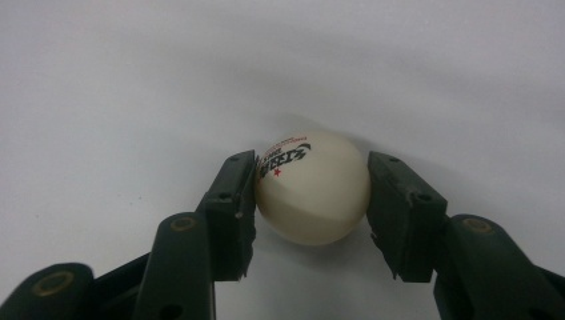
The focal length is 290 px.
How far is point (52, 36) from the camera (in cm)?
14.5
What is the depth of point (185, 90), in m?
0.137
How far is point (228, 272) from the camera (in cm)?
7.5
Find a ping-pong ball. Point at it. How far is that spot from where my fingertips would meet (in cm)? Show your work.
Where the fingertips would meet: pixel (304, 176), depth ≈ 11.2 cm
Ping-pong ball: pixel (312, 180), depth ≈ 7.5 cm
Forward = object depth - fingertip depth = 7.5 - 11.2 = -3.7 cm
Right of the fingertips ≈ -0.1 cm
Down from the fingertips ≈ -0.1 cm
Distance = √(forward² + right² + down²) = √((-3.7)² + (-0.1)² + (-0.1)²) = 3.7 cm
